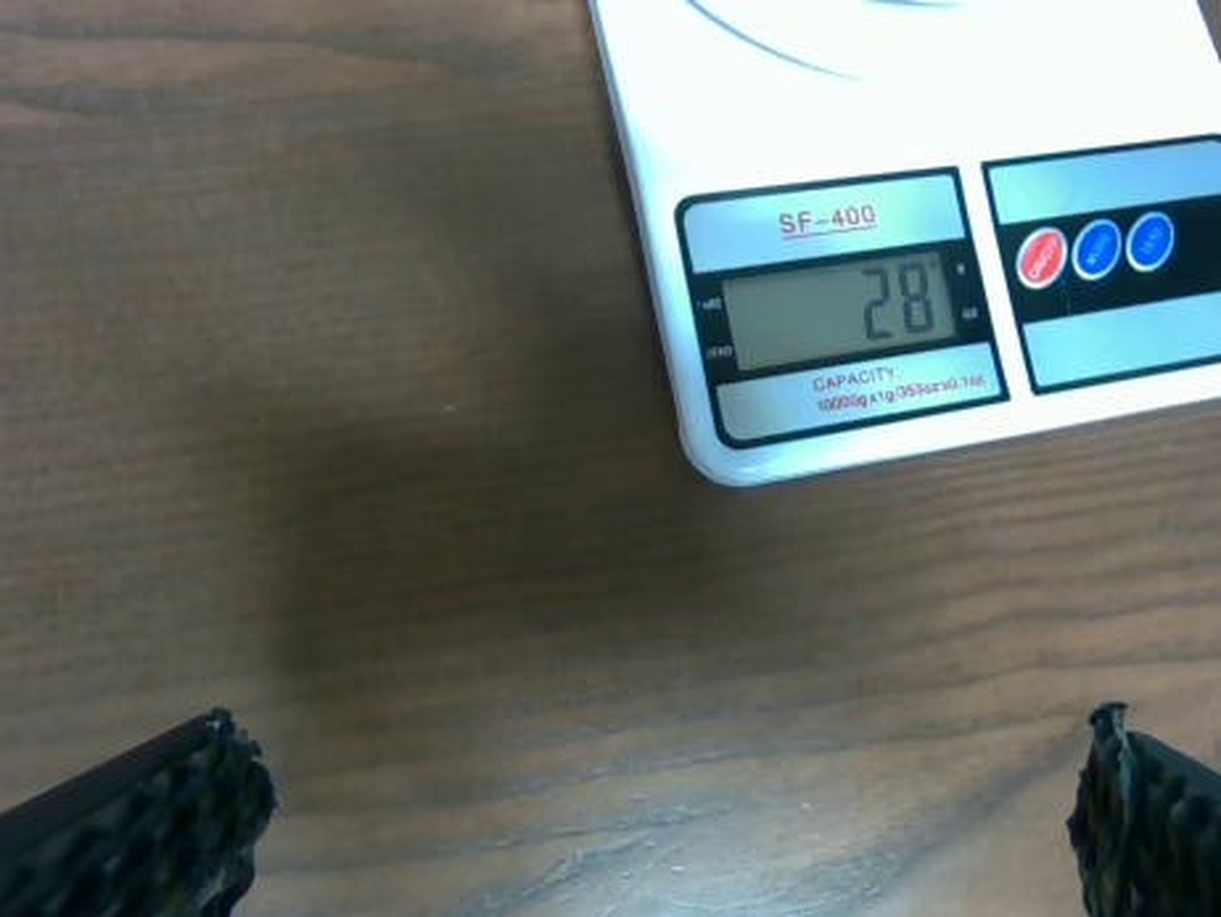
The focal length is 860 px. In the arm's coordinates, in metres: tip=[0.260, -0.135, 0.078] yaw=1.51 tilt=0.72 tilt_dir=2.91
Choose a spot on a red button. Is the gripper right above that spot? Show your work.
Red button: at (1045, 249)
Spot straight below the gripper: (611, 743)
Gap right in the picture ~ 0.095 m
Gap up in the picture ~ 0.110 m
Picture right, in the arm's axes = (cos(yaw), sin(yaw)) = (cos(1.51), sin(1.51)) = (0.061, 0.998)
Picture up, in the arm's axes = (-sin(yaw), cos(yaw)) = (-0.998, 0.061)
Move = gap right * picture right + gap up * picture up = 0.095 * (0.061, 0.998) + 0.110 * (-0.998, 0.061) = (-0.104, 0.102) m
Goal = tip + move = (0.260, -0.135) + (-0.104, 0.102) = (0.156, -0.033) m
Distance to move = sqrt((-0.104)**2 + 0.102**2) = 0.146 m
Lined up (within 0.02 m)? 0.146 >= 0.02, so no
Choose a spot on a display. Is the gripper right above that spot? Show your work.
Display: at (862, 305)
Spot straight below the gripper: (611, 743)
Gap right in the picture ~ 0.051 m
Gap up in the picture ~ 0.093 m
Picture right, in the arm's axes = (cos(yaw), sin(yaw)) = (cos(1.51), sin(1.51)) = (0.061, 0.998)
Picture up, in the arm's axes = (-sin(yaw), cos(yaw)) = (-0.998, 0.061)
Move = gap right * picture right + gap up * picture up = 0.051 * (0.061, 0.998) + 0.093 * (-0.998, 0.061) = (-0.090, 0.057) m
Goal = tip + move = (0.260, -0.135) + (-0.090, 0.057) = (0.170, -0.078) m
Distance to move = sqrt((-0.090)**2 + 0.057**2) = 0.107 m
Lined up (within 0.02 m)? 0.107 >= 0.02, so no
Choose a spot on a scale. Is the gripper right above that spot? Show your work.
Scale: at (944, 186)
Spot straight below the gripper: (611, 743)
Gap right in the picture ~ 0.071 m
Gap up in the picture ~ 0.123 m
Picture right, in the arm's axes = (cos(yaw), sin(yaw)) = (cos(1.51), sin(1.51)) = (0.061, 0.998)
Picture up, in the arm's axes = (-sin(yaw), cos(yaw)) = (-0.998, 0.061)
Move = gap right * picture right + gap up * picture up = 0.071 * (0.061, 0.998) + 0.123 * (-0.998, 0.061) = (-0.118, 0.078) m
Goal = tip + move = (0.260, -0.135) + (-0.118, 0.078) = (0.142, -0.057) m
Distance to move = sqrt((-0.118)**2 + 0.078**2) = 0.141 m
Lined up (within 0.02 m)? 0.141 >= 0.02, so no
